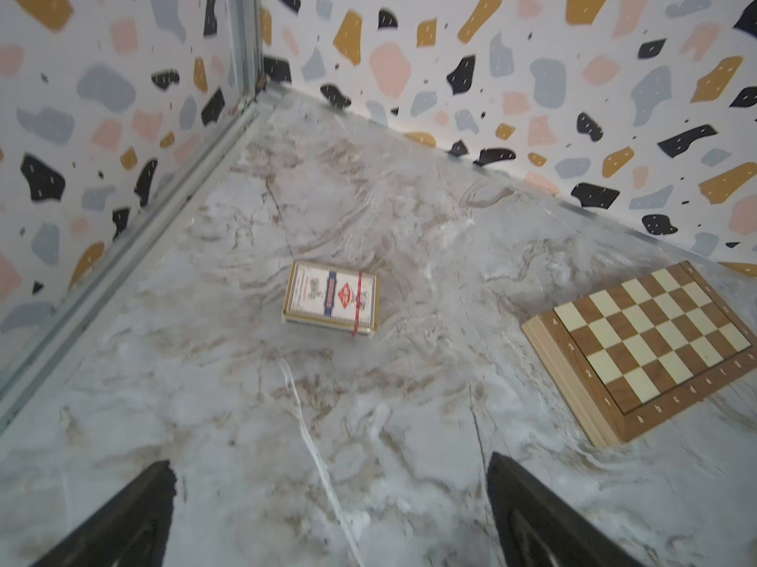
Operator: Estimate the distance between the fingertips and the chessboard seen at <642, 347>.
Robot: 38 cm
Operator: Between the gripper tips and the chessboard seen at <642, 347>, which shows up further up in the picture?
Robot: the chessboard seen at <642, 347>
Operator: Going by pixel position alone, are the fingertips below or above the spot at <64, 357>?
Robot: below
